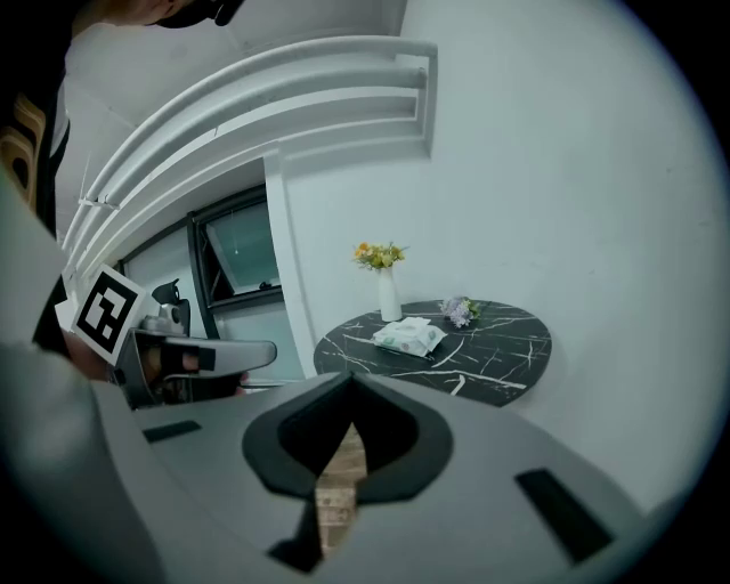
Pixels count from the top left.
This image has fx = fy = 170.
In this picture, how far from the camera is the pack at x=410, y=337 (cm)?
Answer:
Roughly 44.8 centimetres from the viewpoint.
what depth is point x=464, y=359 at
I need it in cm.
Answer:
35.6 centimetres from the camera.
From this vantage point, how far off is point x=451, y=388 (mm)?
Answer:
283 millimetres, roughly.
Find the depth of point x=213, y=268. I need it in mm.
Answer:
Roughly 1337 millimetres.
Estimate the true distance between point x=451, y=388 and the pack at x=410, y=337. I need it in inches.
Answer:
They're about 7.1 inches apart.
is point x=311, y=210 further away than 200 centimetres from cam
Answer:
no
